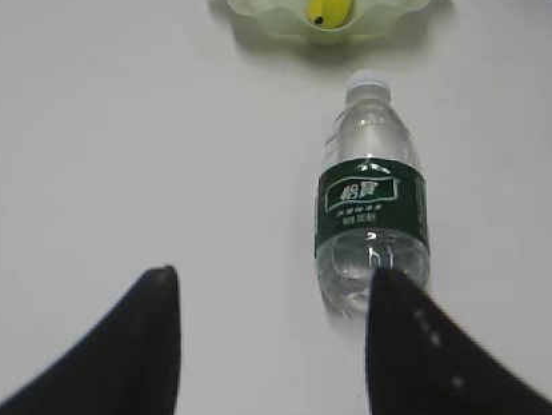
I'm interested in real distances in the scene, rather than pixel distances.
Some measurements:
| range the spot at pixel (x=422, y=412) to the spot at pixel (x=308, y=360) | 11.5 inches |
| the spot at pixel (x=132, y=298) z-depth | 4.1 inches |
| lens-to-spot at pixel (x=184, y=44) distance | 21.2 inches |
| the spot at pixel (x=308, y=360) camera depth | 14.8 inches |
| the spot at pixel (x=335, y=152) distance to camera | 16.8 inches |
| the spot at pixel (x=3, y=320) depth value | 15.2 inches |
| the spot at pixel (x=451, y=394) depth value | 3.2 inches |
